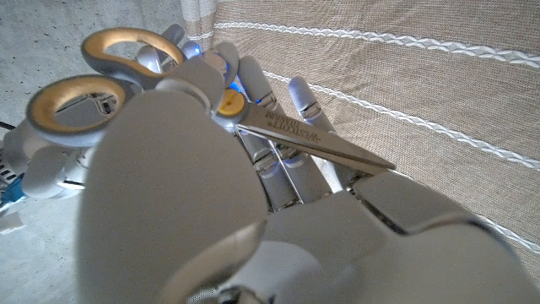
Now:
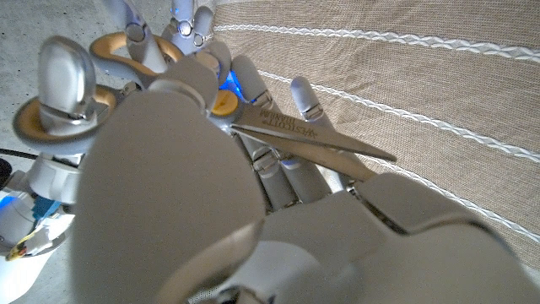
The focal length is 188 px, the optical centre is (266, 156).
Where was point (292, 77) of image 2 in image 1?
[290, 76]
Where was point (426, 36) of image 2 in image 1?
[423, 38]
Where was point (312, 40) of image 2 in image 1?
[311, 39]
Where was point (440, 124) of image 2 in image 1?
[435, 127]
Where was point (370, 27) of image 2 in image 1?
[369, 28]
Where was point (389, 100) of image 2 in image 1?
[384, 101]
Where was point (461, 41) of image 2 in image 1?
[458, 44]
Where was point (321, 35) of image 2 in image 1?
[320, 35]
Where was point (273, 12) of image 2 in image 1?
[273, 10]
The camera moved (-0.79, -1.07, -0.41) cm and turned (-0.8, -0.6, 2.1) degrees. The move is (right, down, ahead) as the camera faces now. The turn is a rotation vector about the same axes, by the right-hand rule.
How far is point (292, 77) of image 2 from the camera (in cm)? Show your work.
Same point in image 1: (290, 76)
Lens distortion: small, but non-square pixels can throw off triangulation
Estimated depth ≈ 50.2 cm
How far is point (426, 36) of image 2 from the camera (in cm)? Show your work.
Same point in image 1: (423, 38)
Lens distortion: small, but non-square pixels can throw off triangulation
Estimated depth ≈ 29.1 cm
